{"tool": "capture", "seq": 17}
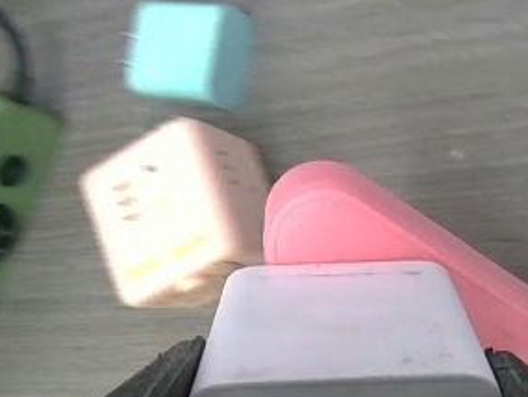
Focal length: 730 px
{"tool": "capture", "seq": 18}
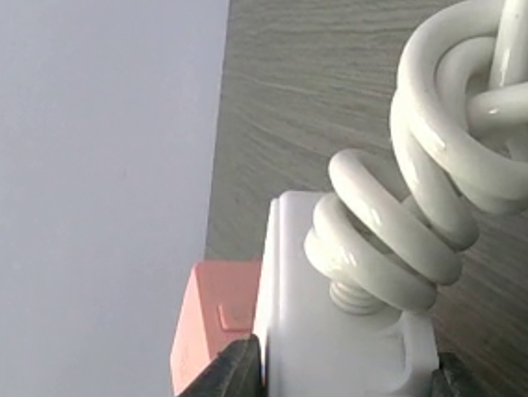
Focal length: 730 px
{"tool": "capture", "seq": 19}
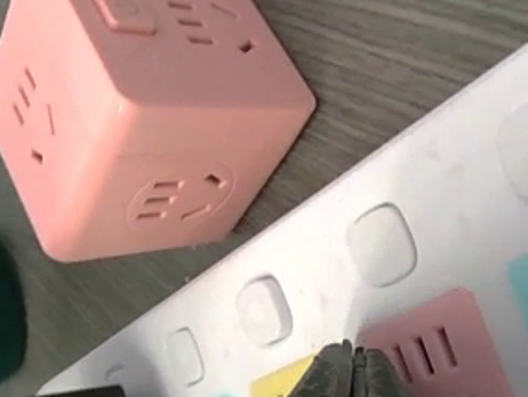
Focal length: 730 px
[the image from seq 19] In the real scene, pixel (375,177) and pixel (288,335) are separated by 4.6 cm, point to point.
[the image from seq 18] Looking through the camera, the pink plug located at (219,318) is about 26.1 cm away.
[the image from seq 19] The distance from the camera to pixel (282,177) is 21.2 cm.
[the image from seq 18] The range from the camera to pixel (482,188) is 10.9 cm.
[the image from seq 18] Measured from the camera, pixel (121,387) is 61.7 cm away.
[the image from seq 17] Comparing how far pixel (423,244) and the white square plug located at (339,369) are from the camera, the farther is pixel (423,244).
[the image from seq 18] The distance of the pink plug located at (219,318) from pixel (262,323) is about 11.5 cm.
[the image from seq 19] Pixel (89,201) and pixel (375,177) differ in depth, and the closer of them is pixel (375,177).
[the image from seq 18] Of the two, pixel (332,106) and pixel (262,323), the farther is pixel (332,106).
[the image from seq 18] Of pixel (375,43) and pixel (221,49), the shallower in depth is pixel (375,43).
